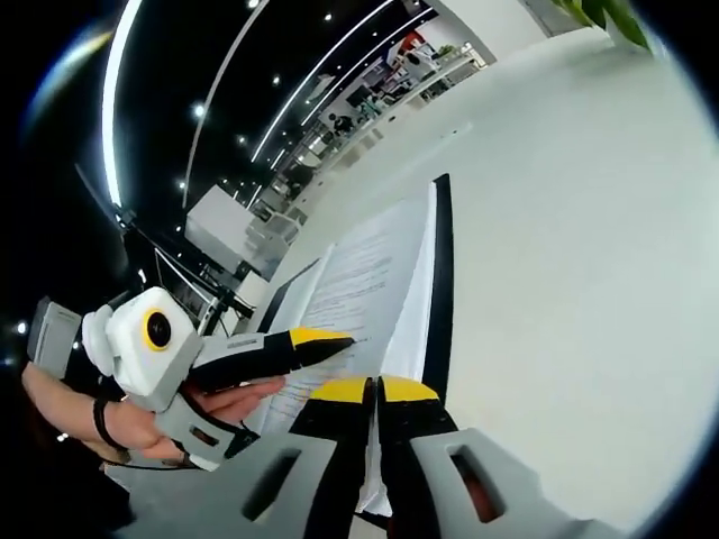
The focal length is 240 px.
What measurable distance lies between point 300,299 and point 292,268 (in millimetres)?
241

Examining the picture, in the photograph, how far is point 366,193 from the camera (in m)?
0.475

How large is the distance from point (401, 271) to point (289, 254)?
65.0 cm

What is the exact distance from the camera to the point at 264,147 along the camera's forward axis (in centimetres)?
436.3

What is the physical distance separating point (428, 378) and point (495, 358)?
0.039 m

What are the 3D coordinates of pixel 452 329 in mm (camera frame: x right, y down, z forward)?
(49, 32, 131)

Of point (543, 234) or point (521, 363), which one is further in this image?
point (543, 234)

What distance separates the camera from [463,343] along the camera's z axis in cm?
12.0

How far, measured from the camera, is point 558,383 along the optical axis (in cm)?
6.7

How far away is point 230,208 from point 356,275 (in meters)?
4.966

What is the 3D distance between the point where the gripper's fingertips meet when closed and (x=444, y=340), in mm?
47

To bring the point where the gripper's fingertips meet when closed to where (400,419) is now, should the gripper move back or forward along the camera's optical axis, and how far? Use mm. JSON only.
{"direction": "back", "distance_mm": 56}

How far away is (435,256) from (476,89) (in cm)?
54.8

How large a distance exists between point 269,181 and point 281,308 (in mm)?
5208

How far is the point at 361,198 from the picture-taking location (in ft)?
1.599

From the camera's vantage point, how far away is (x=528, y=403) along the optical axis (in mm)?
73

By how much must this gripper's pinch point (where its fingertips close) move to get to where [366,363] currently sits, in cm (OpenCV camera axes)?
(-0.5, -0.1, 2.9)

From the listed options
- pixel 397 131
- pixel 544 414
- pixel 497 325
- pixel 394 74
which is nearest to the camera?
pixel 544 414

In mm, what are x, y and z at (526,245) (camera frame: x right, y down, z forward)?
(96, -18, 121)

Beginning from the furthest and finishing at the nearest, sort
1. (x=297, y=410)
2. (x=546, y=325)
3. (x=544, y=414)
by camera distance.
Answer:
1. (x=297, y=410)
2. (x=546, y=325)
3. (x=544, y=414)

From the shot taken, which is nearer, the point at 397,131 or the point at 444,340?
the point at 444,340

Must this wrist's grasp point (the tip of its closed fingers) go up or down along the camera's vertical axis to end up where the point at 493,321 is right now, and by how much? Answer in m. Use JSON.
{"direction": "up", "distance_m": 0.037}

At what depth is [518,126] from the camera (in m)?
0.194

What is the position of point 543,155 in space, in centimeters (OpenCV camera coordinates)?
(14.9, -10.2, 14.3)

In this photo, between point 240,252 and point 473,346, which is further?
point 240,252

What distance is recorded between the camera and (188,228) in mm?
3747

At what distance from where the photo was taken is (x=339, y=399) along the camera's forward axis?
0.080 metres
